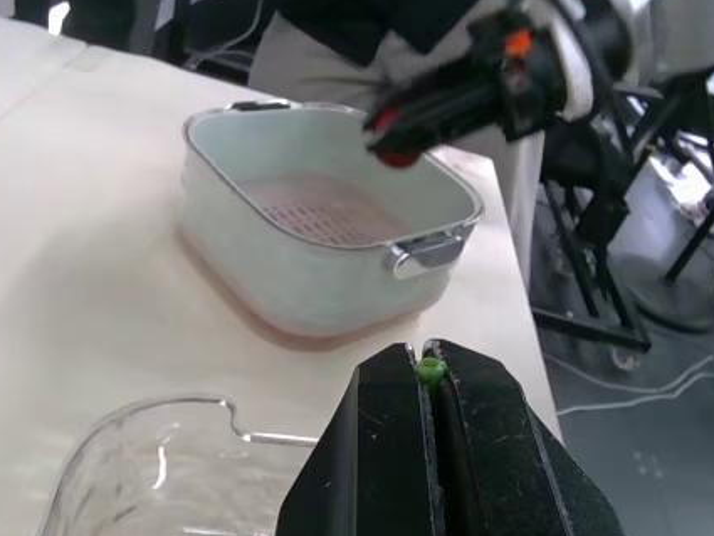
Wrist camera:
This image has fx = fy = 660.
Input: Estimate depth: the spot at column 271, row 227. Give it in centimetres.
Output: 32.5 centimetres.
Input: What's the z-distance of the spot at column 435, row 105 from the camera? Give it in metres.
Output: 0.297 metres.
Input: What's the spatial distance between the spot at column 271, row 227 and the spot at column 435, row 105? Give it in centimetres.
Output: 9.7 centimetres.
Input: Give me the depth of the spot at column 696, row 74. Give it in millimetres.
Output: 322 millimetres.
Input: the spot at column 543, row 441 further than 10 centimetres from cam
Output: Nope.
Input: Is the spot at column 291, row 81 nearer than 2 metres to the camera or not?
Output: Yep.
